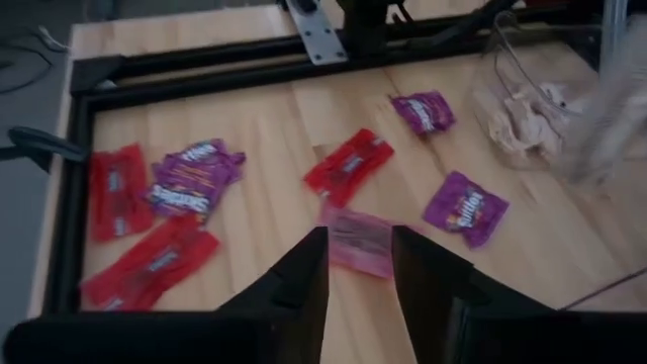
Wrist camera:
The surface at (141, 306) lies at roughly 0.287 m from the camera.
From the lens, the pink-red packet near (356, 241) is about 0.332 m away.
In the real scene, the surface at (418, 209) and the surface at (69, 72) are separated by 0.464 m, point to point.
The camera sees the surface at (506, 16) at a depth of 0.531 m.
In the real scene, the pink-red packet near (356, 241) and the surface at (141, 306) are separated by 0.206 m, point to point.
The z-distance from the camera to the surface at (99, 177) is 0.347 m.
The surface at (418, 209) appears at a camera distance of 0.360 m.
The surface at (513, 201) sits 0.373 m from the camera.
